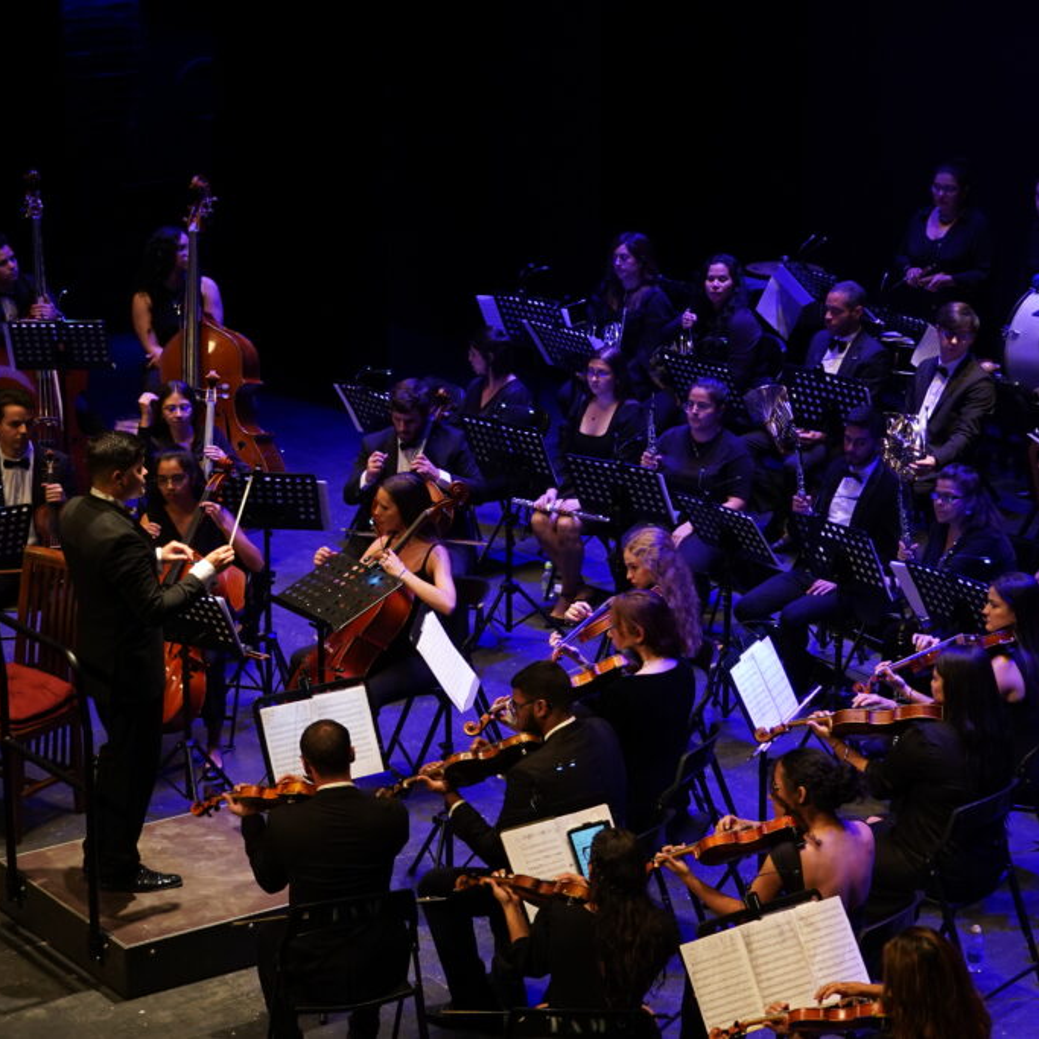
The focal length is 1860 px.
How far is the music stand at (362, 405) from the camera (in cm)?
986.7
